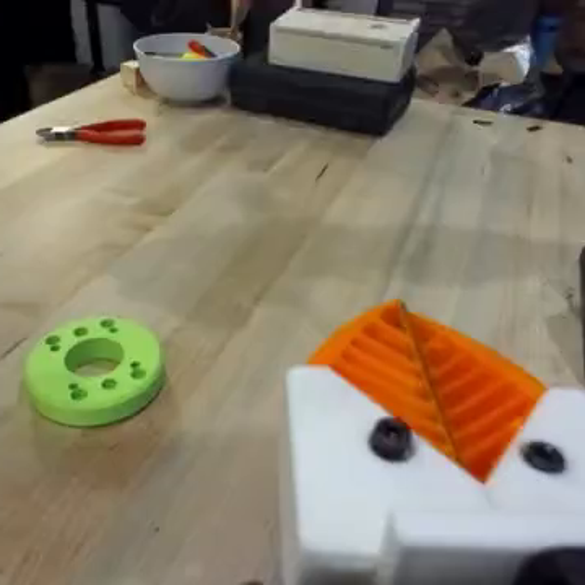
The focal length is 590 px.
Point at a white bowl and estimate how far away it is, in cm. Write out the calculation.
Position in the image: (189, 80)
Edges: (140, 67), (229, 67)
Size in pixels = 229 − 140 = 89 px
Real size ≈ 12.3 cm
Distance from the camera = focal length × real size ÷ size in pixels = 590 × 12.3 ÷ 89 = 81.5 cm
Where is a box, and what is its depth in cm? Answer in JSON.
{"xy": [355, 46], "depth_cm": 76.9}
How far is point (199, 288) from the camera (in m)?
0.487
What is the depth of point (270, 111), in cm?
82.6
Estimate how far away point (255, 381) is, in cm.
40.2
